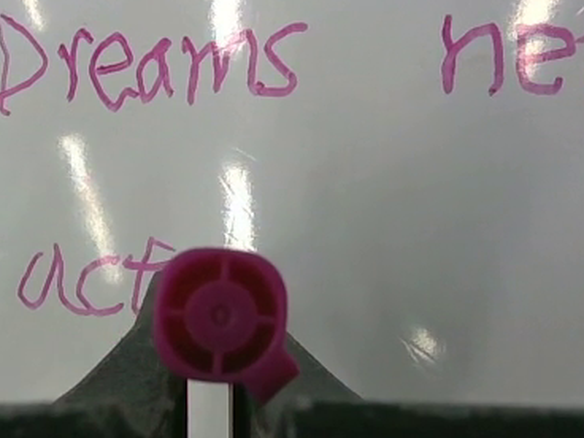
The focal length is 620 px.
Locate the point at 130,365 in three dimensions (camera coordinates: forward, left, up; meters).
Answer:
(0.090, 0.024, -0.022)

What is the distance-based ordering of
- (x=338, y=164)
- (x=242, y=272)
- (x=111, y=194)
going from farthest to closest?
(x=111, y=194)
(x=338, y=164)
(x=242, y=272)

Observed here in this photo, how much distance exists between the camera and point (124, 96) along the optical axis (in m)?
0.209

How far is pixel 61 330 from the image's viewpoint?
23.4 cm

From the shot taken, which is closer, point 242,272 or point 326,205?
point 242,272

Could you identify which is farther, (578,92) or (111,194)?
(111,194)

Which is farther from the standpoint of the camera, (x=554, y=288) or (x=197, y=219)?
(x=197, y=219)

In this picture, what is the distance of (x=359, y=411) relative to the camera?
0.118ft

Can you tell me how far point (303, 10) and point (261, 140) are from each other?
4.2 cm

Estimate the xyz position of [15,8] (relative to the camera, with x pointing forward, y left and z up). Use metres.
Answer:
(0.213, 0.100, 0.076)

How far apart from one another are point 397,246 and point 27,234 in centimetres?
13.9

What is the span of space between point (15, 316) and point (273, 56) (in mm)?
147

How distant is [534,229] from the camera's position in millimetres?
184

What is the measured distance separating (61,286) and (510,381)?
0.523ft

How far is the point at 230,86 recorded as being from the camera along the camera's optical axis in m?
0.199

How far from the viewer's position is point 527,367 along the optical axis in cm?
19.1

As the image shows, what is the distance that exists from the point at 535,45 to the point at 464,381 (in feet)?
0.328

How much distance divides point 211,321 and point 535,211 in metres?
0.142

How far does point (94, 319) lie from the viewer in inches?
9.03

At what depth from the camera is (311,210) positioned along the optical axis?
0.199 m

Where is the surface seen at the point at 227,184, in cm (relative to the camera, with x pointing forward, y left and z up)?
(20.5, 2.2, 1.1)

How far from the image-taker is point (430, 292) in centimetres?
19.4

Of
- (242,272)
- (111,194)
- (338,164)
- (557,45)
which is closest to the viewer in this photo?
(242,272)
